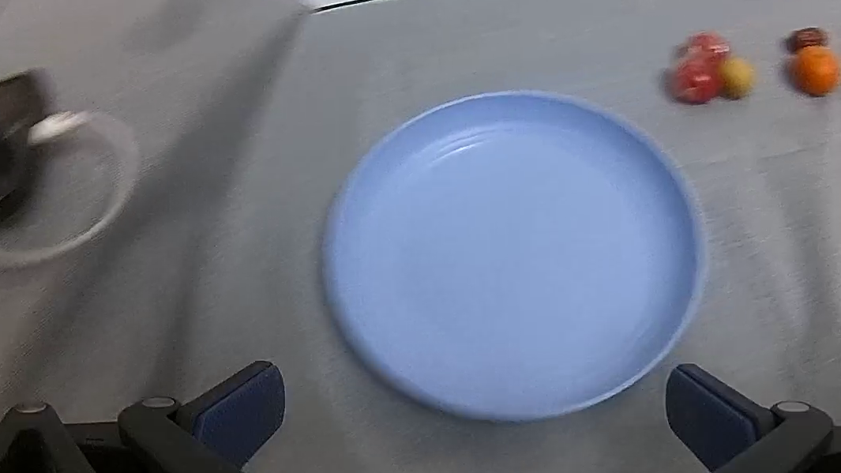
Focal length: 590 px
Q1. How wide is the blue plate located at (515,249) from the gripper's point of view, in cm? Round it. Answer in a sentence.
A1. Width-wise, the blue plate located at (515,249) comes in at 20 cm.

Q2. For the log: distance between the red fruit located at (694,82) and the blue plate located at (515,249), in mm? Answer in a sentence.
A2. The straight-line distance between the red fruit located at (694,82) and the blue plate located at (515,249) is 175 mm.

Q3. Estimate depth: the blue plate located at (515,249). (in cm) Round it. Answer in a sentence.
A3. Measured from the camera, the blue plate located at (515,249) is 32 cm away.

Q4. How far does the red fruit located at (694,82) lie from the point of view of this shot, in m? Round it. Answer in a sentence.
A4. The depth of the red fruit located at (694,82) is 0.37 m.

